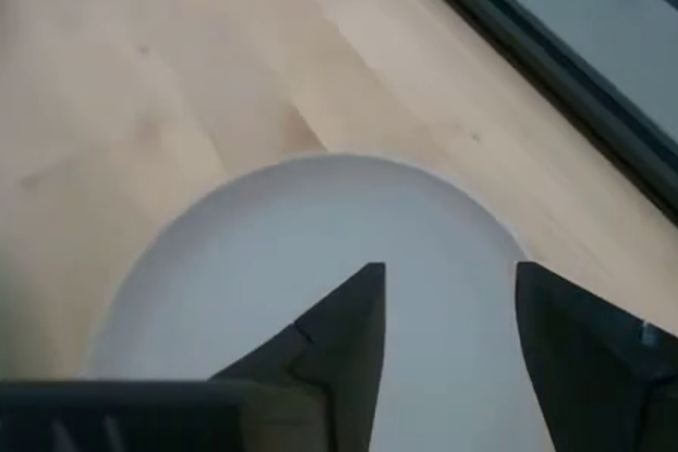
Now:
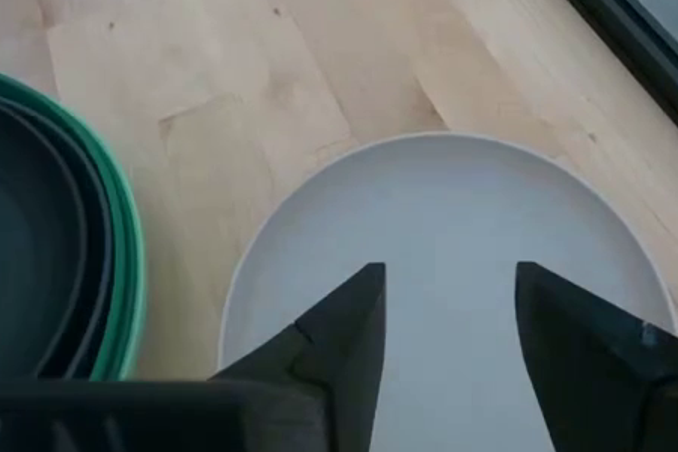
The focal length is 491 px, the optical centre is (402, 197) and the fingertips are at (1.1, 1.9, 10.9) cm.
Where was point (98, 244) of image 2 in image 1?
out of view
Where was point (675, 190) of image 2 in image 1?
[564, 181]
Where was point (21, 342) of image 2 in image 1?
out of view
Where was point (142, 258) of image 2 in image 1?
out of view
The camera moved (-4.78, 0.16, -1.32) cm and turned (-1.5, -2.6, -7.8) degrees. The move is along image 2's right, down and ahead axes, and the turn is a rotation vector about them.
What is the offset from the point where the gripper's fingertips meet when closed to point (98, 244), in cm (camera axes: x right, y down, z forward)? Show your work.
Same point in image 1: out of view, so can't triangulate
Estimated depth ≈ 17.7 cm
Right of the camera = (x - centre x) · depth / focal length = (98 - 402) · 17.7 / 491 = -11.0 cm
Down from the camera = (y - centre y) · depth / focal length = (244 - 197) · 17.7 / 491 = 1.7 cm
From the fingertips = (right, down, depth) - fingertips = (-11.0, 1.7, 17.7) - (1.1, 1.9, 10.9) = (-12.1, -0.2, 6.8) cm
Would closing now pinch that exact spot? no
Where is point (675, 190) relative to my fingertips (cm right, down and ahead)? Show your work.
Same point in image 1: (564, 181)
Lens distortion: small
With the camera's turn undone = (564, 181) rotated by (1.5, 2.6, 7.8) degrees = (591, 192)
Parallax in x = 591 - 675 = -84 px
Pixels from centre = 591 - 402 = 189 px
Depth = (focal length · move right - pixels from centre · move ahead) / parallax = (491 · (-4.78) - 189 · (-1.32)) / (-84) = (-2346.98 - (-249.48)) / (-84) = -2097.5 / (-84) = 25.0 cm
Right of the camera = (x - centre x) · depth / focal length = (675 - 402) · 25.0 / 491 = 13.9 cm
Down from the camera = (y - centre y) · depth / focal length = (190 - 197) · 25.0 / 491 = -0.4 cm
From the fingertips = (right, down, depth) - fingertips = (13.9, -0.4, 25.0) - (1.1, 1.9, 10.9) = (12.8, -2.3, 14.1) cm
Would closing now pinch that exact spot? no
